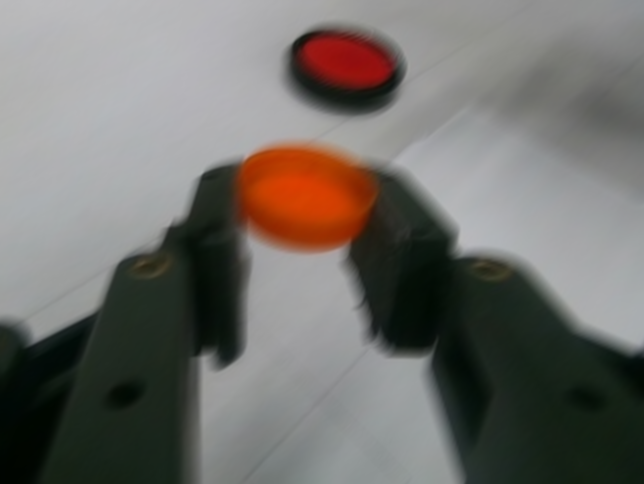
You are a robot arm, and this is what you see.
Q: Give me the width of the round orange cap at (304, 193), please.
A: 32 millimeters
